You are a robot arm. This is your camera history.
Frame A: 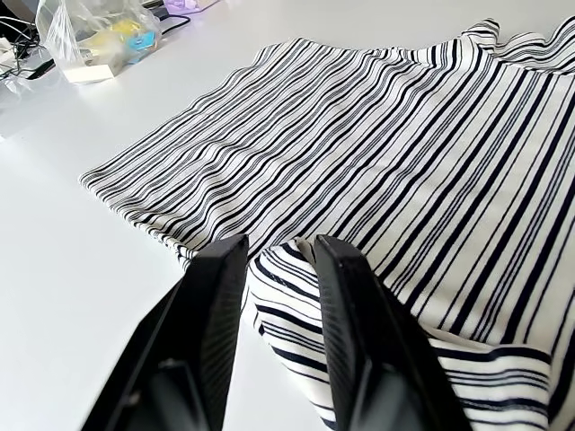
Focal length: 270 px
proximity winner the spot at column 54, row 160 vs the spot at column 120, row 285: The spot at column 120, row 285.
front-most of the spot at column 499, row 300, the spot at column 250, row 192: The spot at column 499, row 300.
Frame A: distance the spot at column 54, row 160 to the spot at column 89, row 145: 4.4 cm.
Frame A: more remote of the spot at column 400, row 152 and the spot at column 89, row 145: The spot at column 89, row 145.
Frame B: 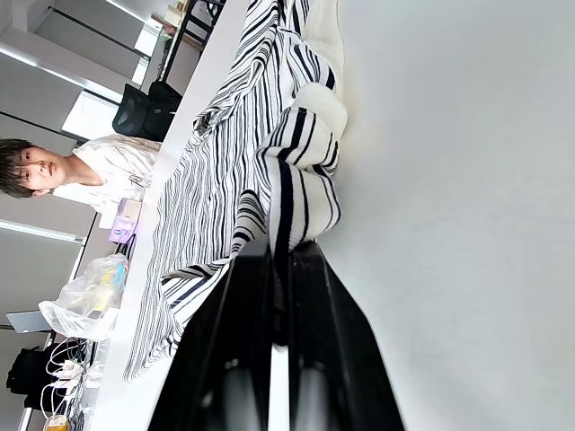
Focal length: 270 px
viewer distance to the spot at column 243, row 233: 12.8 cm.
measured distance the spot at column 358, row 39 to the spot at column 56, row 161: 122.0 cm.
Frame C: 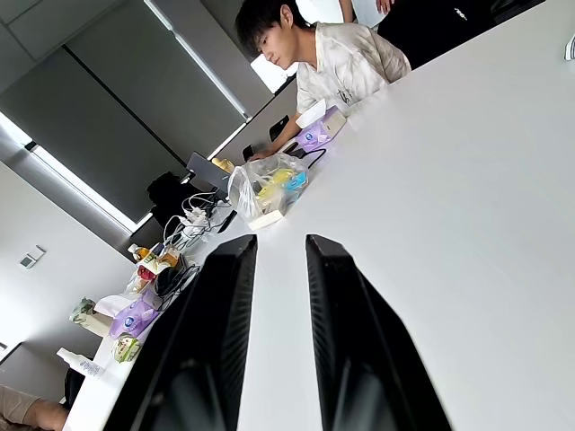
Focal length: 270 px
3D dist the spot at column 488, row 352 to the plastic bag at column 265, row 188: 51.2 cm.
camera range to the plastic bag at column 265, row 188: 61.5 cm.
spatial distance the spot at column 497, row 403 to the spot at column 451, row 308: 6.7 cm.
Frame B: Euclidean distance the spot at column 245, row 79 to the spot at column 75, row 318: 62.7 cm.
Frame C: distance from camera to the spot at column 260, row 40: 88.9 cm.
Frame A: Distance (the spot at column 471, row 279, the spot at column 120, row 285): 22.0 cm.
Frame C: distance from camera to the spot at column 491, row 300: 18.7 cm.
